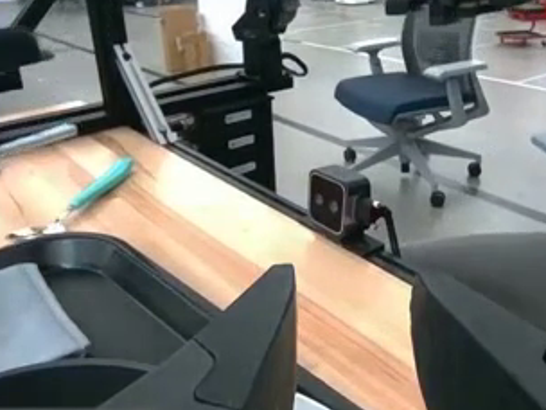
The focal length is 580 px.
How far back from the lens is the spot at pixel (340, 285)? About 43.1 cm
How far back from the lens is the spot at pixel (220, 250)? About 49.9 cm
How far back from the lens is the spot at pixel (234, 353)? About 7.2 cm
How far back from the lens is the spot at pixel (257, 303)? About 8.9 cm
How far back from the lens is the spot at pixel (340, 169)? About 48.0 cm
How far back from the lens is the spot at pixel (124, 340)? About 39.1 cm
